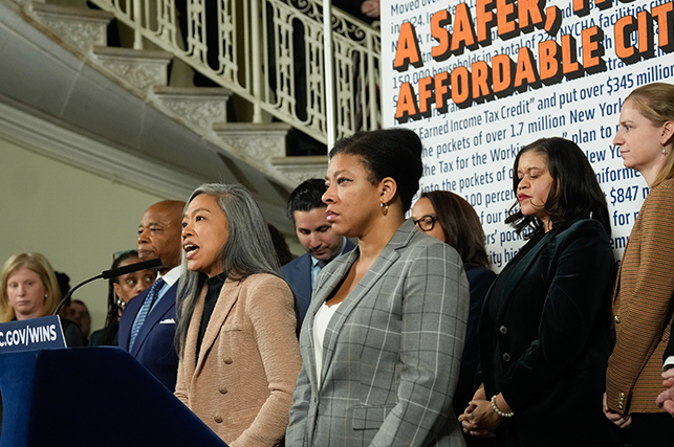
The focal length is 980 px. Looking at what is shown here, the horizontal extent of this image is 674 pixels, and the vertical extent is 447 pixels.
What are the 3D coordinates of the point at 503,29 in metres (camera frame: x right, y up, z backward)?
(0.58, 0.67, -3.37)

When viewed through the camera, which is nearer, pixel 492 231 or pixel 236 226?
pixel 236 226

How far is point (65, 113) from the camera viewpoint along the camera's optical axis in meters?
6.30

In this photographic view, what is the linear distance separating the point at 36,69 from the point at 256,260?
3.80 m

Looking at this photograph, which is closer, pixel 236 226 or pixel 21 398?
pixel 21 398

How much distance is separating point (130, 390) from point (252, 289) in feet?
3.60

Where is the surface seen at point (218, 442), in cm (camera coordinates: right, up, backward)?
(-18, -33, -148)

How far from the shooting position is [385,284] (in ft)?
6.79

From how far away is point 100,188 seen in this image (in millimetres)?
6626

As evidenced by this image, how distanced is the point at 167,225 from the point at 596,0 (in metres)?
1.60

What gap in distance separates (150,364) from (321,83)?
366cm

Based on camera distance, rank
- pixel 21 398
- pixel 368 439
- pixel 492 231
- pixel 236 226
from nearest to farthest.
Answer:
pixel 21 398 → pixel 368 439 → pixel 236 226 → pixel 492 231

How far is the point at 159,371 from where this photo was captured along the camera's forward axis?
285 centimetres

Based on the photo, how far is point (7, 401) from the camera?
139cm

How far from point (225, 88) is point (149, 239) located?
10.0 feet

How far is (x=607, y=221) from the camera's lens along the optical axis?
8.71ft

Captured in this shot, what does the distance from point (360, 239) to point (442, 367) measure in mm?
419

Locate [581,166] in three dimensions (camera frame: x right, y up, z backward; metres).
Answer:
(0.67, 0.15, -2.66)

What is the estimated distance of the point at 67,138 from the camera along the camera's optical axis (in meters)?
6.49

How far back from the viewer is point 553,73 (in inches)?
126

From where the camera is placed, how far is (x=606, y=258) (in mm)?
2486

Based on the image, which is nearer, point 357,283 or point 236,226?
point 357,283

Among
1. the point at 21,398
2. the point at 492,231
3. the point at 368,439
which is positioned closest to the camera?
the point at 21,398
